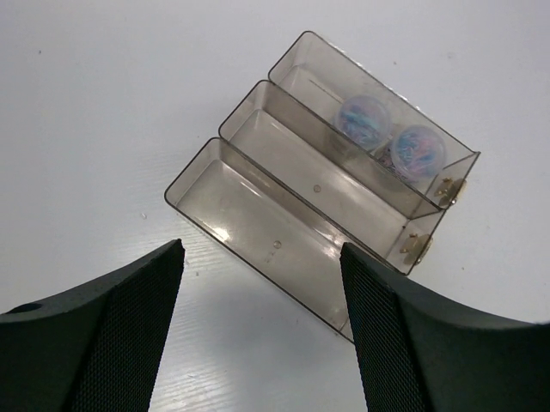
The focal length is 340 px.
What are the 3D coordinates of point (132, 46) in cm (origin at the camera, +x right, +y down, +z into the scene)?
(-16.2, -18.5, 38.2)

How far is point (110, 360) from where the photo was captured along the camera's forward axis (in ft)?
0.28

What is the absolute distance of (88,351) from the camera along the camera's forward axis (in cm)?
7.6

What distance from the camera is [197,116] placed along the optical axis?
14.89 inches

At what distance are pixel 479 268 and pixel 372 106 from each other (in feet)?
0.75

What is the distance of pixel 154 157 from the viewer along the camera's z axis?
0.36 metres

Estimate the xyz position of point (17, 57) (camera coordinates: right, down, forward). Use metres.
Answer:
(-0.278, -0.163, 0.361)

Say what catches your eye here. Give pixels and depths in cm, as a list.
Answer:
- bins [284, 232]: 36.6 cm

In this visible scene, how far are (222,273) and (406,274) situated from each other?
0.18 metres

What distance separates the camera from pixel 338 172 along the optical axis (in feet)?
1.28

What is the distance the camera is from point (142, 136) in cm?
36.5

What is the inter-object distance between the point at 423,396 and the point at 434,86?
449mm

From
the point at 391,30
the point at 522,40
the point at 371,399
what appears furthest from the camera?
the point at 522,40

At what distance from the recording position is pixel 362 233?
1.248 feet

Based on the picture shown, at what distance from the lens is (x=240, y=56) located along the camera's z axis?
400 millimetres

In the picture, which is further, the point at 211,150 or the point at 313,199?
the point at 313,199

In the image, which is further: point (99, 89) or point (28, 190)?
point (99, 89)

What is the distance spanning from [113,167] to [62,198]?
58 millimetres
